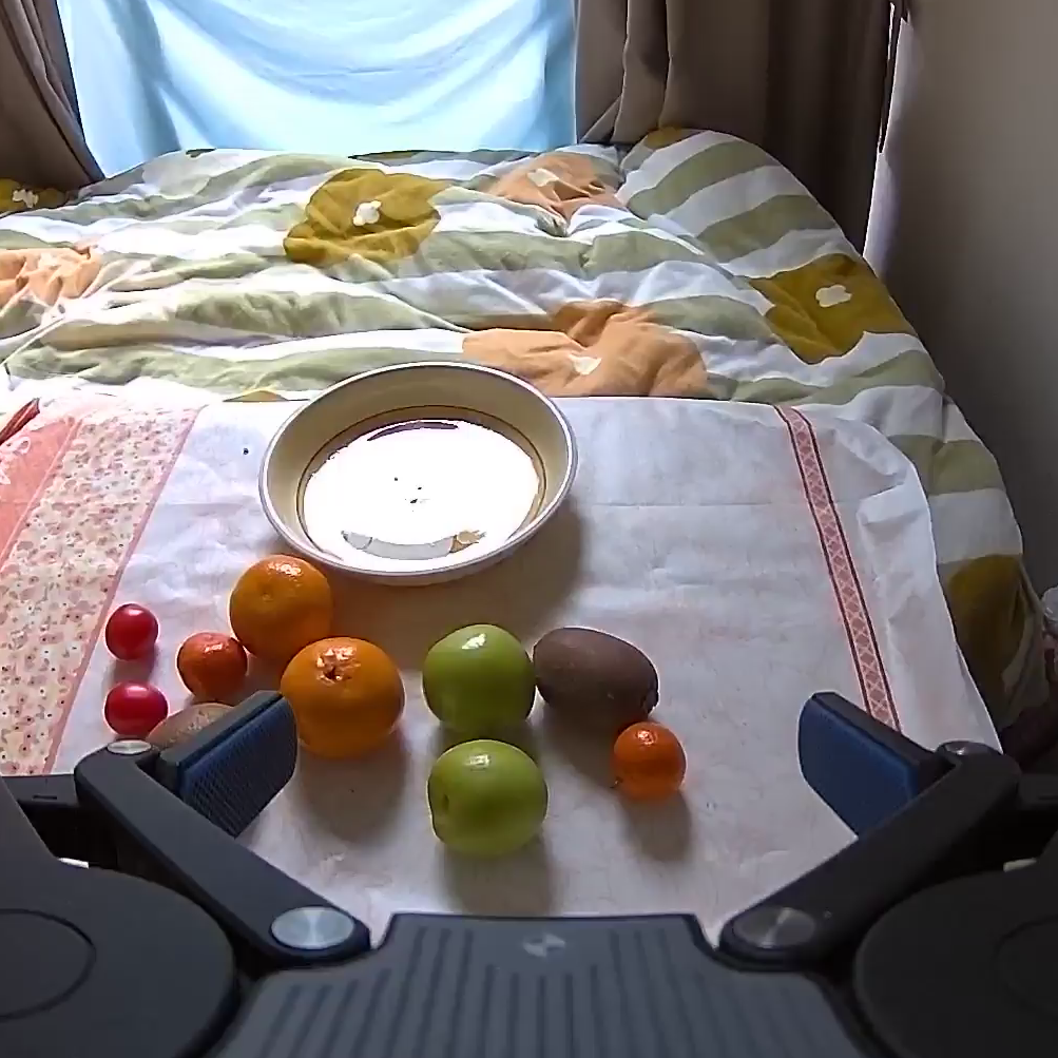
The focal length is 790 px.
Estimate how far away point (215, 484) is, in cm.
53.0
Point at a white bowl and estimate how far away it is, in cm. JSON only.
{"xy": [415, 472], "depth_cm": 52.7}
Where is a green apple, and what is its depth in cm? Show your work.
Location: (485, 790)
Opposite edges: (428, 798), (546, 798)
Size in pixels = 546 - 428 = 118 px
True size ~ 5.2 cm
Distance = focal length * true size / size in pixels = 790 * 5.2 / 118 = 34.8 cm
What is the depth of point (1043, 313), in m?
0.920
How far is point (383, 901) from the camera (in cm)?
33.0
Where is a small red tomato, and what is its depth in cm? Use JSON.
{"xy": [134, 629], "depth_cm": 41.4}
